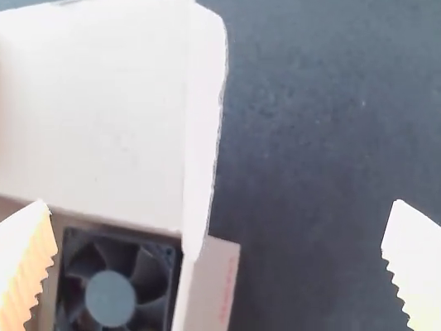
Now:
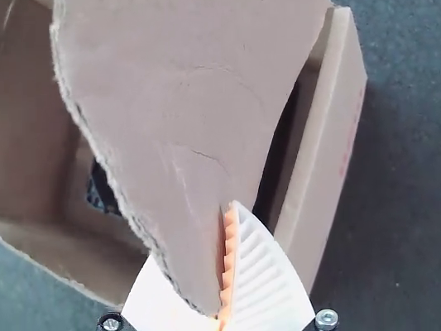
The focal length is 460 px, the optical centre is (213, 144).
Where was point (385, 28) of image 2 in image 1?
[255, 201]
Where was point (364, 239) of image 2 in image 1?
out of view
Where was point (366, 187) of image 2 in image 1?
[244, 320]
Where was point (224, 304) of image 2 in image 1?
out of view
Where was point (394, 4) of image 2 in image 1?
[262, 180]
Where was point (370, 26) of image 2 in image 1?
[243, 201]
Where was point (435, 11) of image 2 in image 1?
[296, 181]
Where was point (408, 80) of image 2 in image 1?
[272, 241]
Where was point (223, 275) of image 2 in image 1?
out of view
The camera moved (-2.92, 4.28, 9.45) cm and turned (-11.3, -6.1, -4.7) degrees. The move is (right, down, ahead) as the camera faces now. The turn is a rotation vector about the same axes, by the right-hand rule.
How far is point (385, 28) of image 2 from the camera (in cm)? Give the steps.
Same point in image 1: (255, 201)
Lens distortion: too large to triangulate
Depth ≈ 22.0 cm
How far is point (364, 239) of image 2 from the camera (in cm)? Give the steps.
Same point in image 1: out of view, so can't triangulate
Depth ≈ 20.9 cm
